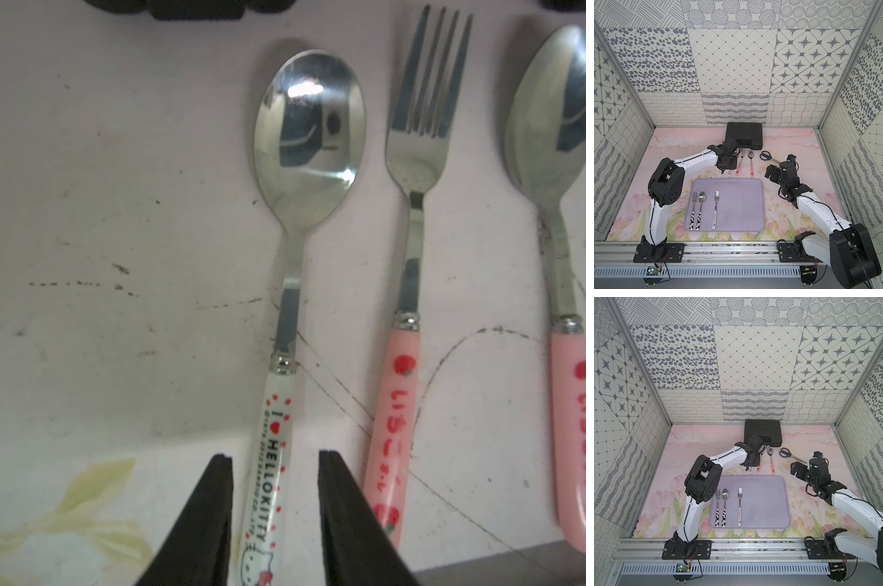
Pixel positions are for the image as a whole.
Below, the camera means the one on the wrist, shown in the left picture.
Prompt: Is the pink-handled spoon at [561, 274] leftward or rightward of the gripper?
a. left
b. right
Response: b. right

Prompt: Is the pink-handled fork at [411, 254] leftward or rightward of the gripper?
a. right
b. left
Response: a. right

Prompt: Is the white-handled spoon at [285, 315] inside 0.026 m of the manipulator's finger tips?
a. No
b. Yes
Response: a. No

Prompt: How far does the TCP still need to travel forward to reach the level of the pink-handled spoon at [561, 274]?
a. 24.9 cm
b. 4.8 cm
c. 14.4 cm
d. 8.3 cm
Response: b. 4.8 cm

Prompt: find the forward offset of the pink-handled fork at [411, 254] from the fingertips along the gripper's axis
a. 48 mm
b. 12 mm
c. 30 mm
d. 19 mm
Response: a. 48 mm

